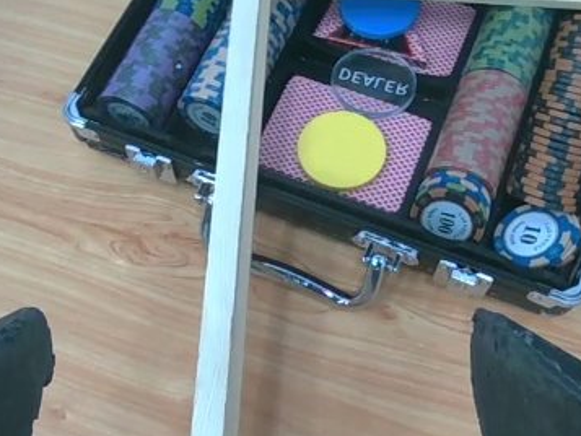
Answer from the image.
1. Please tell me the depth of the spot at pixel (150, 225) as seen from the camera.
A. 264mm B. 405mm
B
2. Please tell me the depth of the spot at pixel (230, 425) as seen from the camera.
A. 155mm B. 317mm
B
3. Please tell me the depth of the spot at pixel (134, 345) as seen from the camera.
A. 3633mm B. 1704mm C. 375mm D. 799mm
C
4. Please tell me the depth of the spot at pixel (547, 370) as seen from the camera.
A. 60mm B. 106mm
B
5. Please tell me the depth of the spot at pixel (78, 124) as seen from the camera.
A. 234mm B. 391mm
B
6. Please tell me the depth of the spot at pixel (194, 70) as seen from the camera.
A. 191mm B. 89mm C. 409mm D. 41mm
C
